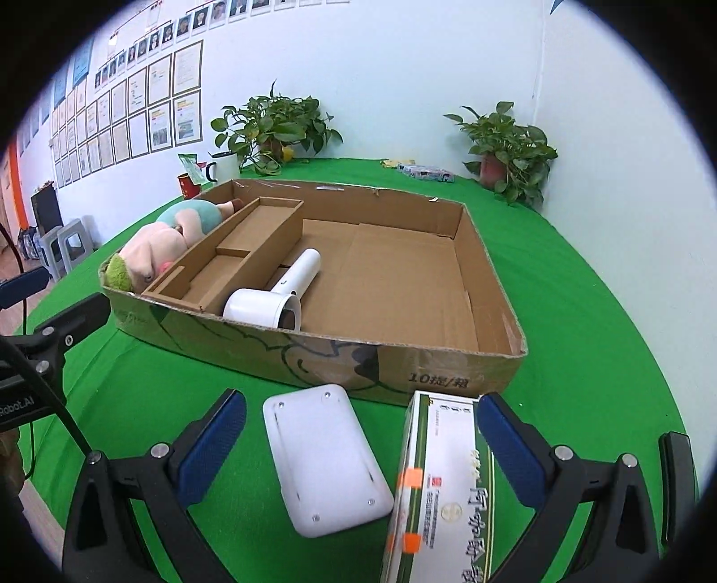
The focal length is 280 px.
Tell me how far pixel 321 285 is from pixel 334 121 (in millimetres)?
918

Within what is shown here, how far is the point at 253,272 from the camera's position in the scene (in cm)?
24.0

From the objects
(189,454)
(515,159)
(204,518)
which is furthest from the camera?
(515,159)

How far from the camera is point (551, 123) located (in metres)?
0.55

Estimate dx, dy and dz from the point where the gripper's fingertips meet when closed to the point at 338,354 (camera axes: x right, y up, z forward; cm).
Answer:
(-1.5, 1.0, 3.4)

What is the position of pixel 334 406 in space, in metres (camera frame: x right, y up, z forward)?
(-0.017, -0.062, 0.168)

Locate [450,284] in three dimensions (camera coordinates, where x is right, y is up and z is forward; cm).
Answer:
(10.4, 3.0, 31.1)

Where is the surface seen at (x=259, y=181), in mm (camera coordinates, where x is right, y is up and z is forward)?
(-169, 211, 398)

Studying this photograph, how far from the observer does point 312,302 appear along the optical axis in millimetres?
271

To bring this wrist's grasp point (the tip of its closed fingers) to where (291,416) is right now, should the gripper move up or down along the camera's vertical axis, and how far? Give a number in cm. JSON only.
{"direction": "down", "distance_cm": 3.0}

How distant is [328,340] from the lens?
15.6 cm

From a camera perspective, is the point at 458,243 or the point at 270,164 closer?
the point at 458,243

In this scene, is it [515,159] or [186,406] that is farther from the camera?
[515,159]

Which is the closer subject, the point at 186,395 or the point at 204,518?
the point at 204,518

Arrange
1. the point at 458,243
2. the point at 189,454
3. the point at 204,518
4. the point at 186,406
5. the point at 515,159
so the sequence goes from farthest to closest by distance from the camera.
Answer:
the point at 515,159
the point at 458,243
the point at 186,406
the point at 204,518
the point at 189,454

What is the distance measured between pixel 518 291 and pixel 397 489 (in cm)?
30.6

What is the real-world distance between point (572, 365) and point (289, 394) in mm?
284

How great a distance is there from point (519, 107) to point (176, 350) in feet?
3.94

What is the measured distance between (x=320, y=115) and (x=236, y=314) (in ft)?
3.36

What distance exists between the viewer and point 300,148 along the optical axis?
2.980 feet

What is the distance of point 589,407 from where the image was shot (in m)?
0.19

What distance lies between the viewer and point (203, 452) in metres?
0.06

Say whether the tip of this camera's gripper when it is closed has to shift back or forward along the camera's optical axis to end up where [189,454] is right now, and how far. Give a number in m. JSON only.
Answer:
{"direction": "back", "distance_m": 0.073}

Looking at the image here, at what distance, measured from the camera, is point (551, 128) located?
1.830 feet

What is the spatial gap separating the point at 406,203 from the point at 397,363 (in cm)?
29.9

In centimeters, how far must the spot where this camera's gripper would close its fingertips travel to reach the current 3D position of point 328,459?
5.4

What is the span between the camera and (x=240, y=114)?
2.437 feet
